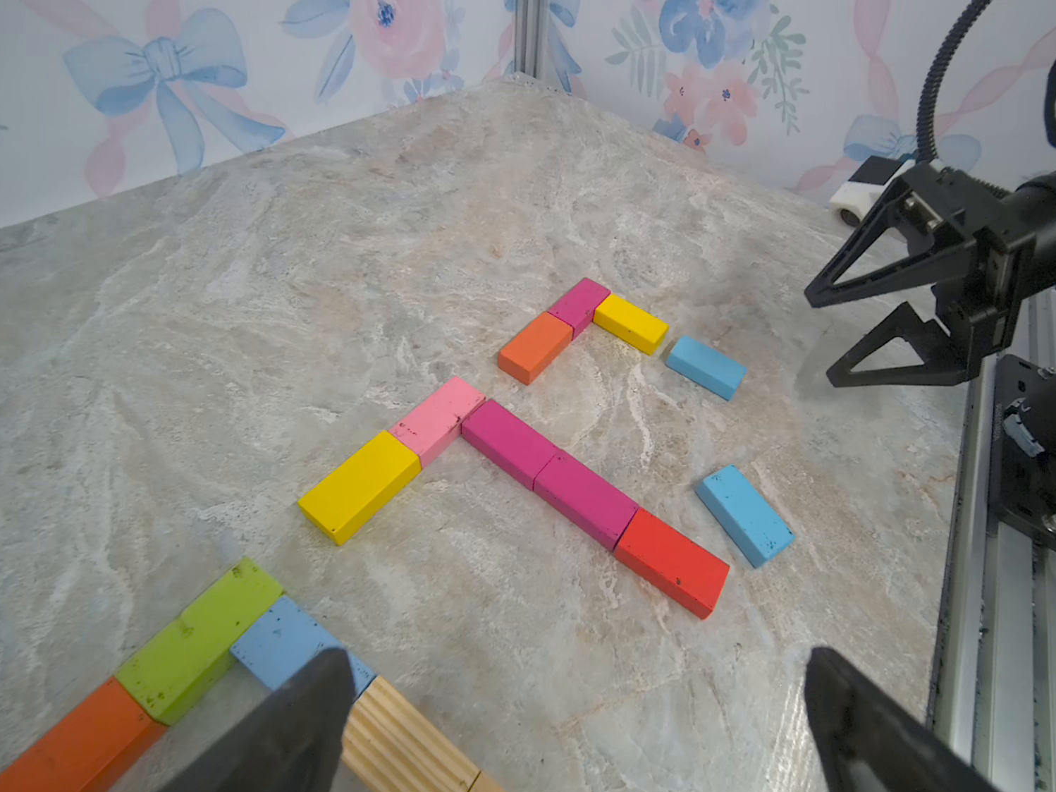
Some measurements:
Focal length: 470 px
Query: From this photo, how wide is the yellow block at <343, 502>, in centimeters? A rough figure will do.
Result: 3 cm
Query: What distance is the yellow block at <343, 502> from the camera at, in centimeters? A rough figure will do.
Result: 26 cm
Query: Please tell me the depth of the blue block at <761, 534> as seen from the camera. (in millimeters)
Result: 286 mm
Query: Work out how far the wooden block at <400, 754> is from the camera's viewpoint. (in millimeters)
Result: 198 mm
